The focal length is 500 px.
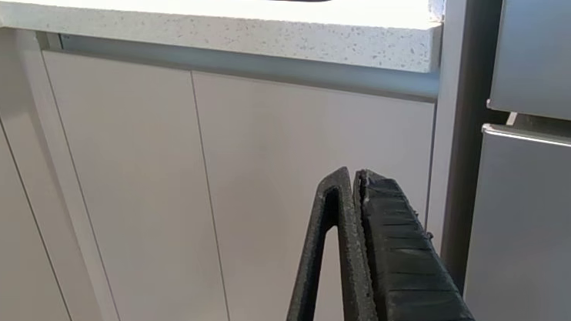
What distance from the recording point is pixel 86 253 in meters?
0.98

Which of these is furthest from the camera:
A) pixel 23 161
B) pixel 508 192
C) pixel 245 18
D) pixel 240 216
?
pixel 23 161

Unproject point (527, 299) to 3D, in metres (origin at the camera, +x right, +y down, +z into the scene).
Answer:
(0.228, 0.131, 0.443)

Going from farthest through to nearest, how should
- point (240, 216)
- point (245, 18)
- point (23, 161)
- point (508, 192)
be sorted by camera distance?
point (23, 161), point (240, 216), point (245, 18), point (508, 192)

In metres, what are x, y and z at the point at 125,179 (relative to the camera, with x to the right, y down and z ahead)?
(-0.258, 0.033, 0.818)

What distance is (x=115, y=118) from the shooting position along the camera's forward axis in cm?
77.0

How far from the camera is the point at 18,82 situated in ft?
2.79

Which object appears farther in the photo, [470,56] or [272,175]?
[272,175]

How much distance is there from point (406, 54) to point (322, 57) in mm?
88

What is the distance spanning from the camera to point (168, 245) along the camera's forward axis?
0.83m

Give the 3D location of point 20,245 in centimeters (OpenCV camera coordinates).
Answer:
(-47.0, 15.2, 89.5)

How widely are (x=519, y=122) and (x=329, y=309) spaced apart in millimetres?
372

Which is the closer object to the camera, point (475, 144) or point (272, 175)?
point (475, 144)

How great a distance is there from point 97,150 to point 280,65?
40.3cm

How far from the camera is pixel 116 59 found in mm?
713

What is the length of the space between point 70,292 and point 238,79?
640 mm

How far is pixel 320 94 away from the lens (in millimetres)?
554

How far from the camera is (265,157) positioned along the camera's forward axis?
24.99 inches

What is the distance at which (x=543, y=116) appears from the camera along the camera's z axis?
15.05 inches

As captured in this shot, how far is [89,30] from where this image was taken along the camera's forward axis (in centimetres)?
68.3

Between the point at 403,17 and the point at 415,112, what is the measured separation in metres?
0.10

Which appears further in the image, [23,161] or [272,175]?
[23,161]

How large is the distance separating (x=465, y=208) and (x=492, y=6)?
8.26 inches
